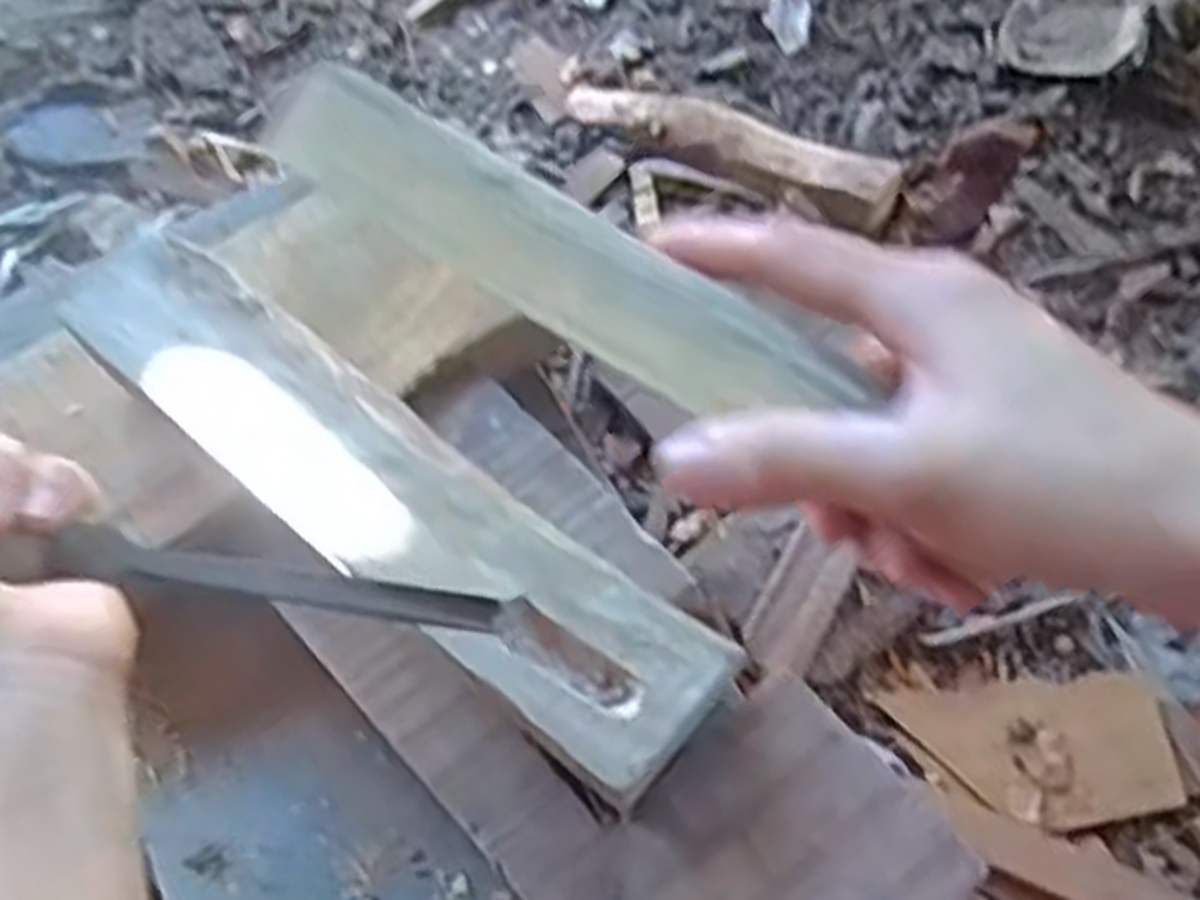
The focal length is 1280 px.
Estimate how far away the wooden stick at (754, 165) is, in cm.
80.3
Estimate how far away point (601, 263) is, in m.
0.314
